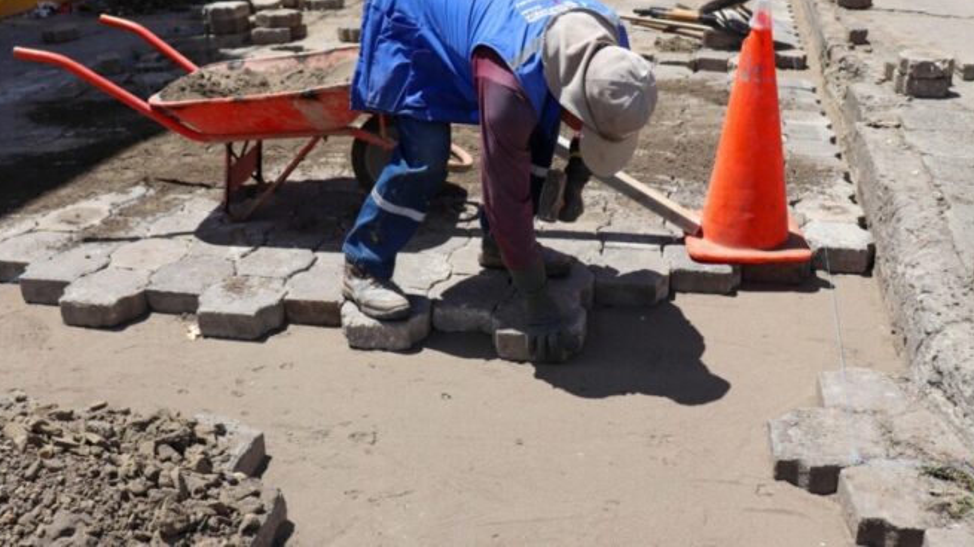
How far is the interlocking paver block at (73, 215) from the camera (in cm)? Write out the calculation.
Edge pixels: (37, 228), (111, 207)
True span ≈ 36.0 cm
Apparent span = √((111 - 37)² + (228 - 207)²) = 77 px
Focal length ≈ 1060 px
Distance from the camera = focal length × true span / apparent span = 1060 × 36.0 / 77 = 495.6 cm
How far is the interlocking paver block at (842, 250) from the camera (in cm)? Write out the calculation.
Edge pixels: (807, 243), (873, 243)
True span ≈ 28.6 cm
Apparent span = 873 - 807 = 66 px
Distance from the camera = focal length × true span / apparent span = 1060 × 28.6 / 66 = 459.3 cm
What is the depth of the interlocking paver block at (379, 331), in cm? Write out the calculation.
Edge pixels: (342, 329), (431, 320)
True span ≈ 33.3 cm
Apparent span = √((431 - 342)² + (329 - 320)²) = 89 px
Distance from the camera = focal length × true span / apparent span = 1060 × 33.3 / 89 = 396.6 cm
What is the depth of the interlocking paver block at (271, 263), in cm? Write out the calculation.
Edge pixels: (238, 261), (311, 265)
True span ≈ 30.3 cm
Apparent span = √((311 - 238)² + (265 - 261)²) = 73 px
Distance from the camera = focal length × true span / apparent span = 1060 × 30.3 / 73 = 440.0 cm
